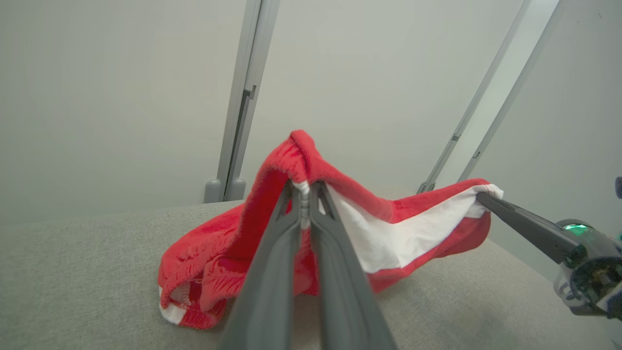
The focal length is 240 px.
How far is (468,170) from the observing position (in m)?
1.11

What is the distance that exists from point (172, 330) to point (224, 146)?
472mm

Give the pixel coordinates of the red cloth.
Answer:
(218, 248)

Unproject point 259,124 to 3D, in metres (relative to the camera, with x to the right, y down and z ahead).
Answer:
(-0.133, -0.118, 0.627)

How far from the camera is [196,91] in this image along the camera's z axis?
0.51 metres

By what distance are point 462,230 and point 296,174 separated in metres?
0.23

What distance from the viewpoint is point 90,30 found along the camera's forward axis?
1.228 ft

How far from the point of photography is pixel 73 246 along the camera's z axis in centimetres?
23.0

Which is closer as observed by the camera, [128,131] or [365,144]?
[128,131]

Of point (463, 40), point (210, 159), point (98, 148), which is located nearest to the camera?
point (98, 148)

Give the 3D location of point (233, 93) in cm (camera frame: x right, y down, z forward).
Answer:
(-17.9, -17.6, 55.4)

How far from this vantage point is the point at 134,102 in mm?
457

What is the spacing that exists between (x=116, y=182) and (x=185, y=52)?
0.32 m

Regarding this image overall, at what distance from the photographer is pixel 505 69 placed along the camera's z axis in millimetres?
979

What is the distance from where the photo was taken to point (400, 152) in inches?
40.16

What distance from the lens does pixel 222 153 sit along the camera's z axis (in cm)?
61.1

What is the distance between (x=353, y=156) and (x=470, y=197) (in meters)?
0.64

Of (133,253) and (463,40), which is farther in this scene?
(463,40)
